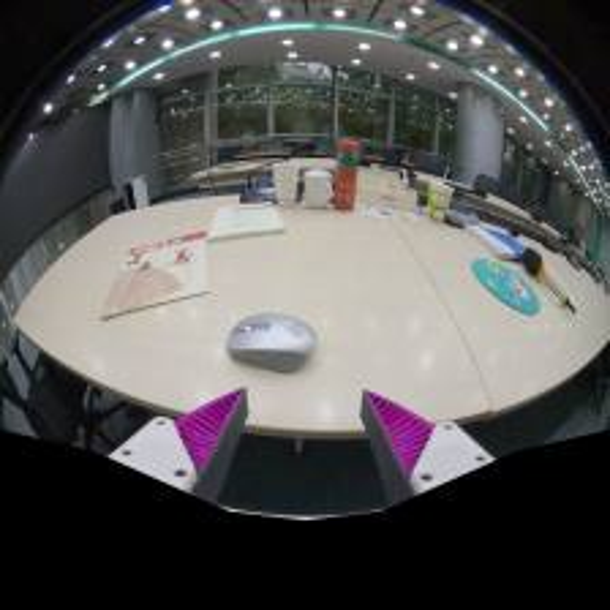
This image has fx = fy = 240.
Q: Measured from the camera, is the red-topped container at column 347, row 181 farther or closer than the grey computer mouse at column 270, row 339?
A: farther
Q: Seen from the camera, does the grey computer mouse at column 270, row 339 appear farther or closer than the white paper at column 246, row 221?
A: closer
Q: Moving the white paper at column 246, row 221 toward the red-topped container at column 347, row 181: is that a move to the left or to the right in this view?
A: right
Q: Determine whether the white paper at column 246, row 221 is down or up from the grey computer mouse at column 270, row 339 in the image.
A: up
